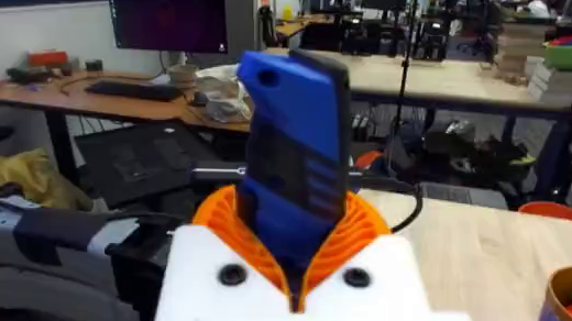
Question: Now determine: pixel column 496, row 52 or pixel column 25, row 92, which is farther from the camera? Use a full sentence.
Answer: In this photo, of pixel column 496, row 52 and pixel column 25, row 92, the more distant one is pixel column 496, row 52.

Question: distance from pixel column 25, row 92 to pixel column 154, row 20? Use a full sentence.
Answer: The Euclidean distance from pixel column 25, row 92 to pixel column 154, row 20 measures 2.2 ft.

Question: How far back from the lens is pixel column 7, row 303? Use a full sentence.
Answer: The estimated depth of pixel column 7, row 303 from the camera is 1.5 ft.

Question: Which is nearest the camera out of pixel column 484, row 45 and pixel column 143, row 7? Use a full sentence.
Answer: Of pixel column 484, row 45 and pixel column 143, row 7, nearest the camera position is pixel column 143, row 7.

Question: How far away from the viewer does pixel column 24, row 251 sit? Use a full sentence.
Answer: Pixel column 24, row 251 appears at a camera distance of 1.3 ft.

